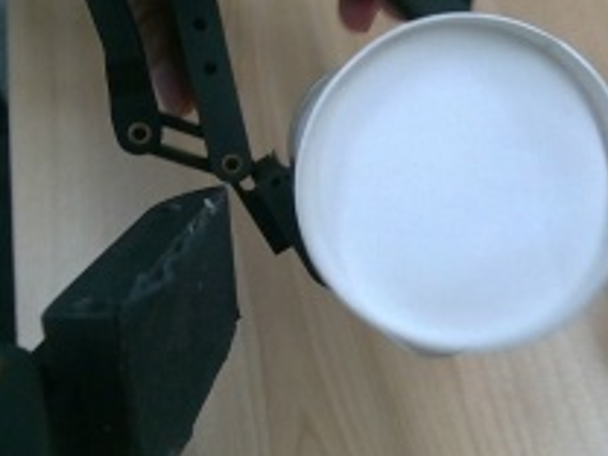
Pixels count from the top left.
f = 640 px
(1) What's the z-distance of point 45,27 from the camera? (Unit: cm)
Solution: 32 cm
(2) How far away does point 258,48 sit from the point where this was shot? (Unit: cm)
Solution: 30 cm
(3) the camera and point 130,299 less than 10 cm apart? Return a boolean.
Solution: true
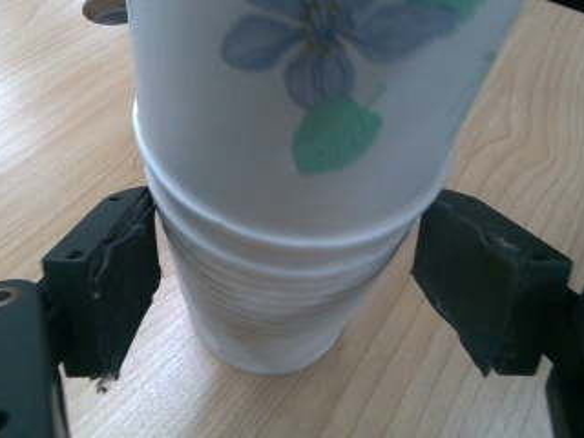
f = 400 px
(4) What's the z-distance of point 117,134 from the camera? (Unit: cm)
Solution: 23 cm
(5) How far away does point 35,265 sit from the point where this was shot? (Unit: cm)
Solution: 18 cm
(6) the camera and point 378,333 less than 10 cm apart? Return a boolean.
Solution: false
